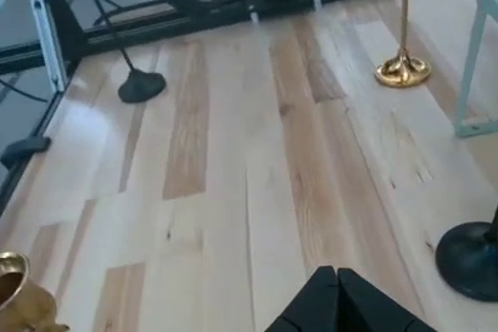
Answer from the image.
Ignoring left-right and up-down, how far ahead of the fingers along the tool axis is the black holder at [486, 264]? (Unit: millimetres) 146 millimetres
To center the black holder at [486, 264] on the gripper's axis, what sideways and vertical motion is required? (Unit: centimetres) Right by 12 centimetres, down by 7 centimetres
